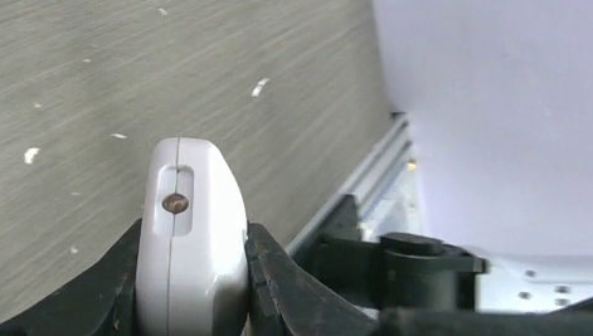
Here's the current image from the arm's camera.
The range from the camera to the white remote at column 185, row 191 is one hundred seven millimetres.
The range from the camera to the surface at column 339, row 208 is six hundred millimetres.
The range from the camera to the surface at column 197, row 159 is one hundred thirteen millimetres.
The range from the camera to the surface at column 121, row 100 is three hundred thirty-three millimetres.
